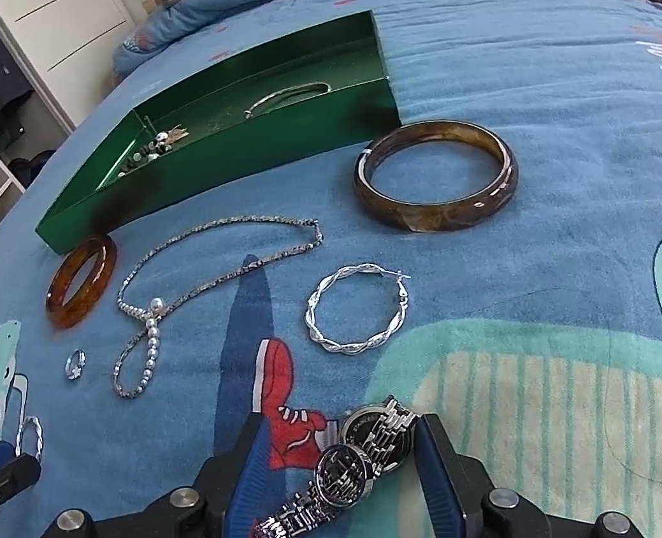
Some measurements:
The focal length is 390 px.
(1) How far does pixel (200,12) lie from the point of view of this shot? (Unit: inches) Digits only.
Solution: 42.7
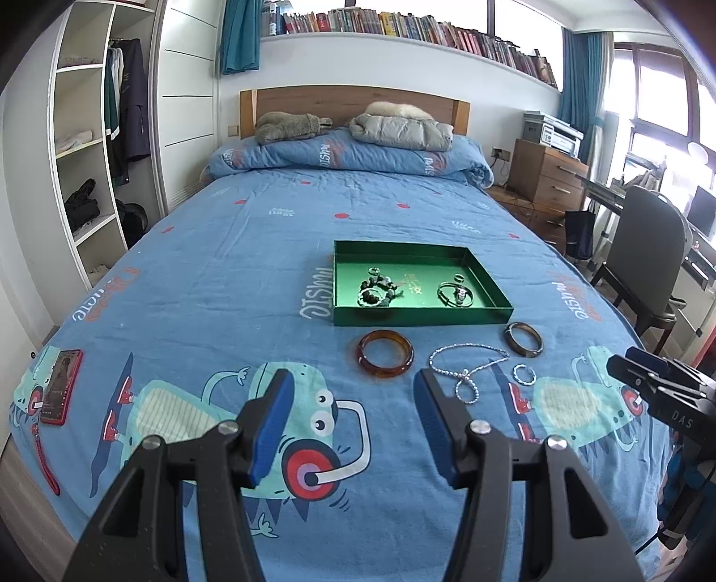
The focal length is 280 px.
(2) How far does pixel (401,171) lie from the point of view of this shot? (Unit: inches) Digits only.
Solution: 51.0
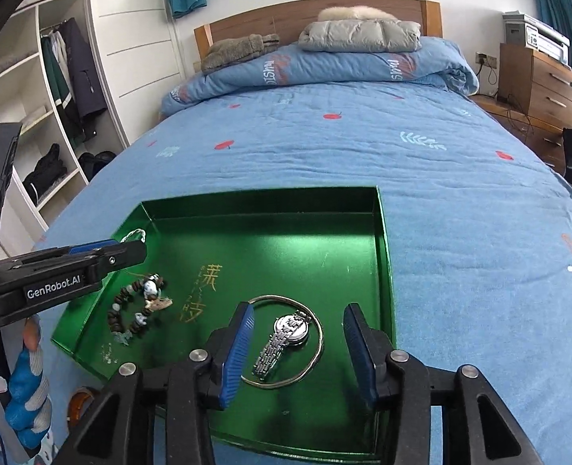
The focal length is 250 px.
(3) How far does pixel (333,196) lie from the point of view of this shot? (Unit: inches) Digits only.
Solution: 9.2
